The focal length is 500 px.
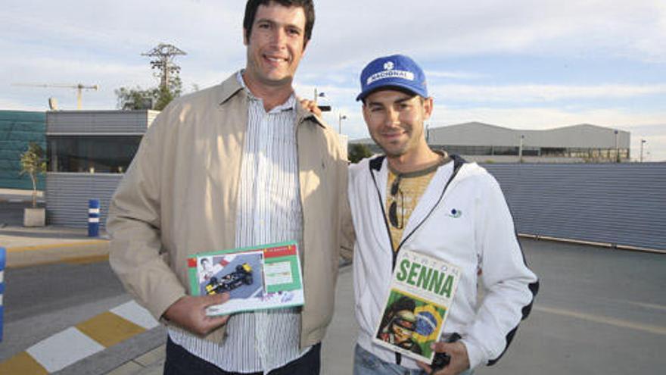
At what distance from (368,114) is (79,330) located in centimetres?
490

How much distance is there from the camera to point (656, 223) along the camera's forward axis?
13.2 m

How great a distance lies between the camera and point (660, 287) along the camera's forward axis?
8.61m

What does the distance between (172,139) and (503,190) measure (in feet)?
50.9

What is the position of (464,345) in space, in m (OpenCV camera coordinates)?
(0.54, 0.64, 2.05)

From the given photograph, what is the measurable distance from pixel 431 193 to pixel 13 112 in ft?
130

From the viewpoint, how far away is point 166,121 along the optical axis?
6.95 ft

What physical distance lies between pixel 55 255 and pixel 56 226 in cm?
655

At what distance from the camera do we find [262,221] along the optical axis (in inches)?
82.3

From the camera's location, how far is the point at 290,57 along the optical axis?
221 centimetres

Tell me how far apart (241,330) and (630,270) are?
10.5 m

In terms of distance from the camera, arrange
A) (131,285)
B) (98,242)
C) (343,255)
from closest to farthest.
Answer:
(131,285)
(343,255)
(98,242)

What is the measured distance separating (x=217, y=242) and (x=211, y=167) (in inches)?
12.0

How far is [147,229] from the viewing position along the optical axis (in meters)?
2.07

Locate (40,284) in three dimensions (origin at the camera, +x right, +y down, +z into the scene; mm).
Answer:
(-4605, 1525, 7875)

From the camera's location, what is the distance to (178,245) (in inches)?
80.4

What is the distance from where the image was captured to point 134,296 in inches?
79.0

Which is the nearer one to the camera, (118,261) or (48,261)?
(118,261)

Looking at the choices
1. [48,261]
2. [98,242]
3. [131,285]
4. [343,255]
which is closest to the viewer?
[131,285]

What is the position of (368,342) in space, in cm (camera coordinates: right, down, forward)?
(16, 71, 229)

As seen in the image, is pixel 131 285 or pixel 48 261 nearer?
pixel 131 285

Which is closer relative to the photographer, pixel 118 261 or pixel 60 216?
pixel 118 261

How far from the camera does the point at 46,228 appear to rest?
15.6 m
